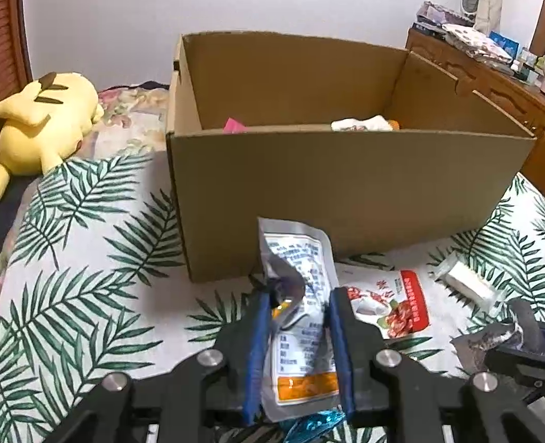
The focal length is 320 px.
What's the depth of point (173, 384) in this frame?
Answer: 7.1 cm.
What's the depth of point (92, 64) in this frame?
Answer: 157.0 cm.
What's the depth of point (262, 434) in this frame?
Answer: 15.8 cm.
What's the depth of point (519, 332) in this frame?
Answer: 14.2 cm.
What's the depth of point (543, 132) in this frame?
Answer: 102.9 cm.
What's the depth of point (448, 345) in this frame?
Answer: 20.4 cm.
